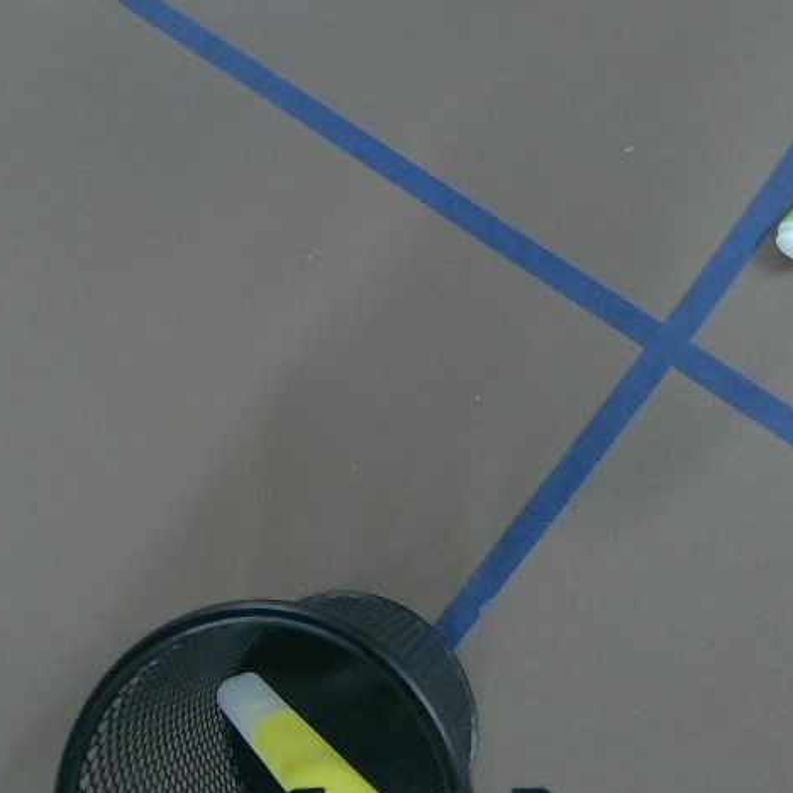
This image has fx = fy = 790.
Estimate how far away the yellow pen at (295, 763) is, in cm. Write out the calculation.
Real span ≈ 1.6 cm
Endpoints: (278, 782), (321, 737)
Span in the image = √((321 − 278)² + (782 − 737)²) = 62 px
Depth = focal length × real span ÷ span in the image = 790 × 1.6 ÷ 62 = 20.4 cm
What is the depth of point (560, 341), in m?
0.261
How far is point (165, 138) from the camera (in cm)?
30.1
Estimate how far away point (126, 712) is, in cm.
20.8
